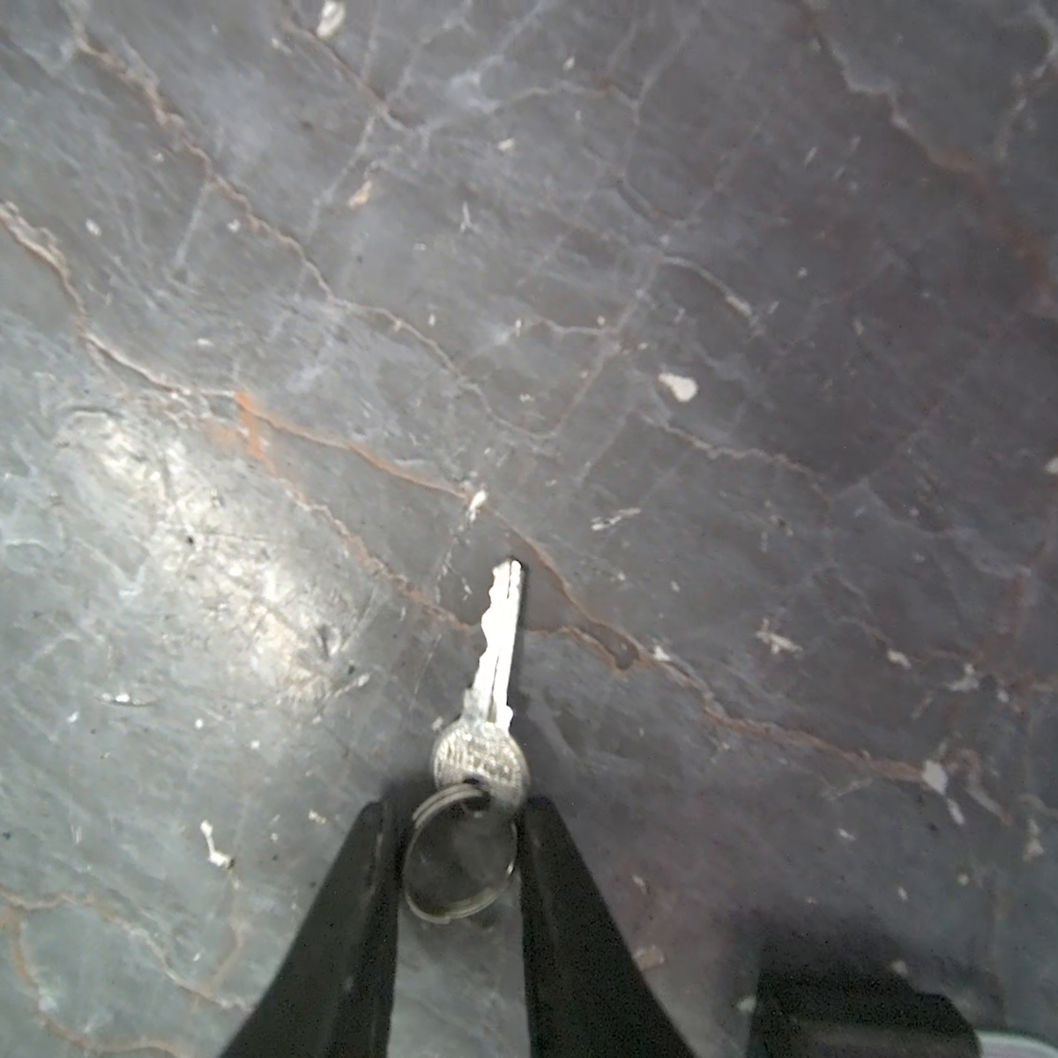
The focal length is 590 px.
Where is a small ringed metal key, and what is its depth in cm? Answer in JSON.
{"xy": [459, 853], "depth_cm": 9.8}
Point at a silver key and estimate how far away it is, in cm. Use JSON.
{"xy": [477, 755], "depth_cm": 9.7}
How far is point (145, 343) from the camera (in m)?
0.092
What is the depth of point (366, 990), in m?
0.070
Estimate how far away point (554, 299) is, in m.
0.089
